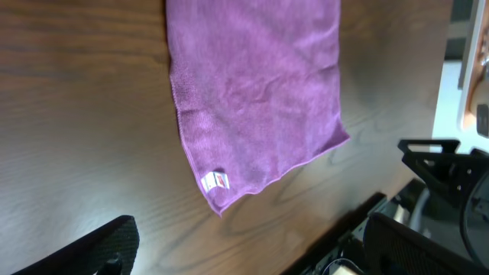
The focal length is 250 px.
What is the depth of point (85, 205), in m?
0.227
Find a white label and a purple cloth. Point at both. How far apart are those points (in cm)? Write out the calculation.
White label: at (215, 179), depth ≈ 30.1 cm
Purple cloth: at (255, 72), depth ≈ 31.4 cm
Difference in the image plane ≈ 14.2 cm
Depth difference = 31.4 − 30.1 = 1.3 cm
Total distance = √(difference in the image plane² + depth difference²) = √(14.2² + 1.3²) = 14.3 cm
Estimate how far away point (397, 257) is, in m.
0.068
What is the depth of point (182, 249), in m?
0.305
